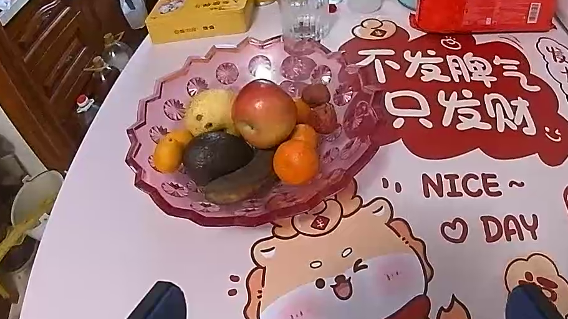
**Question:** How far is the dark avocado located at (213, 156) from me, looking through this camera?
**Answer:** approx. 36.5 cm

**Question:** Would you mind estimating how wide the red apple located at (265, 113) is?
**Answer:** approx. 6.7 cm

